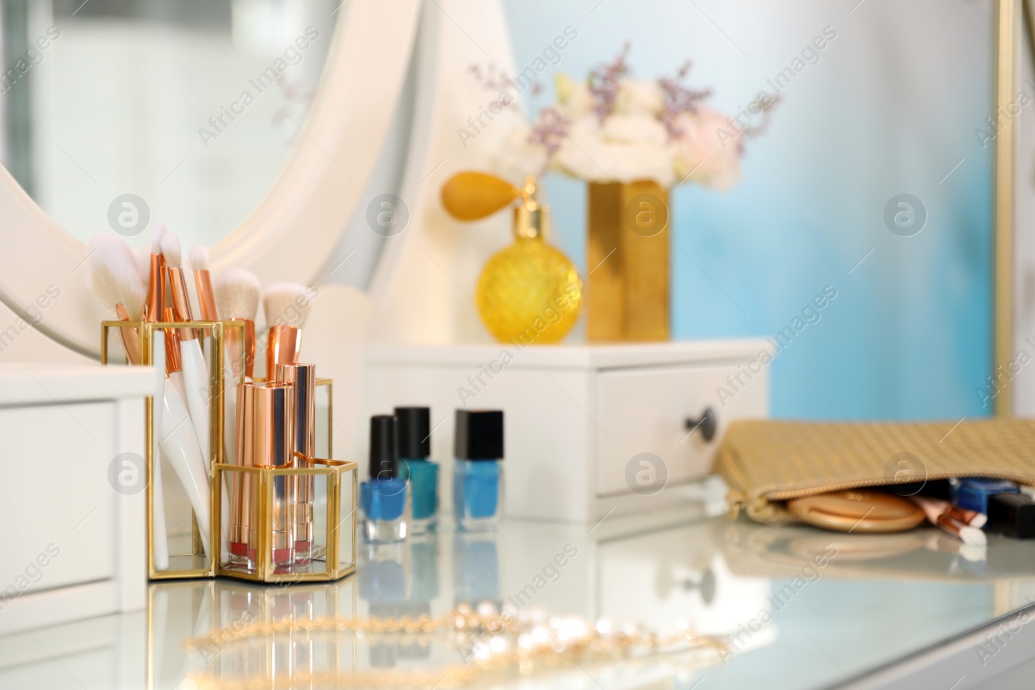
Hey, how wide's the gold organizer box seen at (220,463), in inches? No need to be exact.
Somewhere near 4 in.
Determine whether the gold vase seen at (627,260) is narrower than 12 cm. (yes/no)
Yes
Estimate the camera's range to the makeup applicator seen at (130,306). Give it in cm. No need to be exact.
75 cm, roughly.
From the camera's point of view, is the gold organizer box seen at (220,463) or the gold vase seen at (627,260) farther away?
The gold vase, it's more distant.
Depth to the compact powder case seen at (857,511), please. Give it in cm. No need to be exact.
85 cm, roughly.
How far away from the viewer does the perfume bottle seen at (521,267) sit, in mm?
Its depth is about 991 mm.
